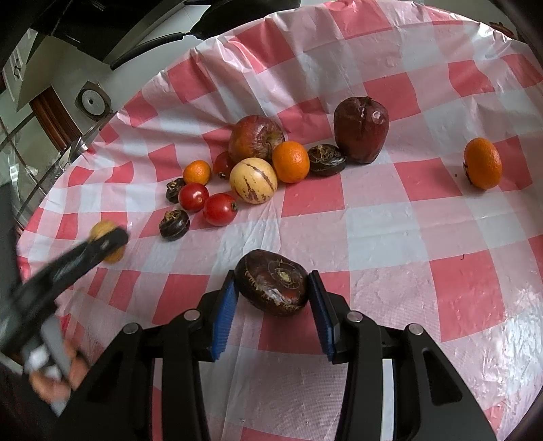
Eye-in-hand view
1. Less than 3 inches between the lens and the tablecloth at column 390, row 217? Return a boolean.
false
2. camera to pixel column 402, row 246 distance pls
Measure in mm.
It's 125 millimeters away.
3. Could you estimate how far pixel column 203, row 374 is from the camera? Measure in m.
Maybe 0.11 meters.
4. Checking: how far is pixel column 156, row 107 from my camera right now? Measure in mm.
Roughly 226 millimeters.
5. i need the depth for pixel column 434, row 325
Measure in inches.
I'd say 3 inches.
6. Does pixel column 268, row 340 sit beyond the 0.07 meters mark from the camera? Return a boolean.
true
